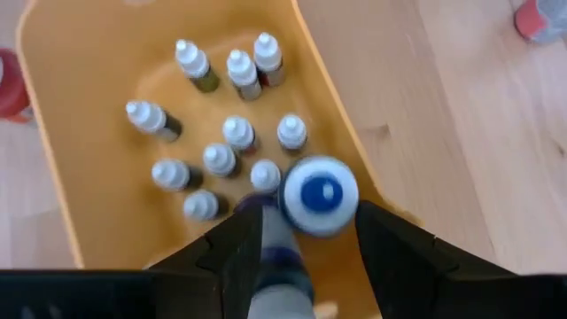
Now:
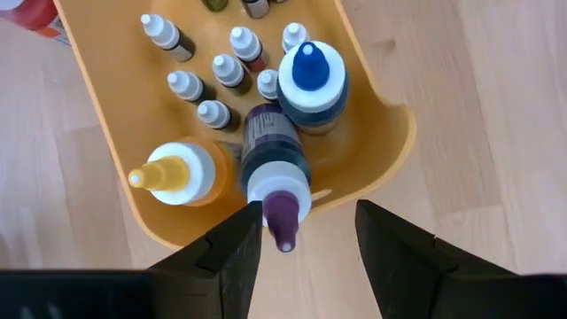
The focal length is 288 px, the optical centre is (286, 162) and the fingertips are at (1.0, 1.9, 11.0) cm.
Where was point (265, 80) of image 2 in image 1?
[259, 174]
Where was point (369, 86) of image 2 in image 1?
[376, 192]
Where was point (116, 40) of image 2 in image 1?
[95, 127]
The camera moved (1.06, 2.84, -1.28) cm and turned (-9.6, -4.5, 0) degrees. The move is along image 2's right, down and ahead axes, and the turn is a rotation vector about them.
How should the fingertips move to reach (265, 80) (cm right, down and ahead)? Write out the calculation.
Same point in image 1: (259, 174)
Lens distortion: small
Without the rotation = (259, 174) rotated by (9.6, 4.5, 0) degrees = (282, 126)
Disparity in y = 126 - 80 = 46 px
Pixels from centre = 126 - 162 = -36 px
Depth = (focal length * move down - pixels from centre * move ahead) / disparity = (288 * 2.84 - (-36) * (-1.28)) / 46 = (817.92 - 46.08) / 46 = 771.84 / 46 = 16.8 cm
Right of the camera = (x - centre x) * depth / focal length = (265 - 286) * 16.8 / 288 = -1.2 cm
Down from the camera = (y - centre y) * depth / focal length = (80 - 162) * 16.8 / 288 = -4.8 cm
Offset = (right, down, depth) - fingertips = (-1.2, -4.8, 16.8) - (1.0, 1.9, 11.0) = (-2.2, -6.7, 5.8) cm
Between the fingers? no
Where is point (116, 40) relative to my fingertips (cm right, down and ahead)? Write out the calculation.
Same point in image 1: (95, 127)
Lens distortion: small
Without the rotation = (95, 127) rotated by (9.6, 4.5, 0) degrees = (120, 79)
Disparity in y = 79 - 40 = 39 px
Pixels from centre = 79 - 162 = -83 px
Depth = (focal length * move down - pixels from centre * move ahead) / disparity = (288 * 2.84 - (-83) * (-1.28)) / 39 = (817.92 - 106.24) / 39 = 711.68 / 39 = 18.2 cm
Right of the camera: about -10.8 cm
Down from the camera: about -7.9 cm
Offset = (right, down, depth) - fingertips = (-10.8, -7.9, 18.2) - (1.0, 1.9, 11.0) = (-11.8, -9.8, 7.2) cm
Between the fingers? no
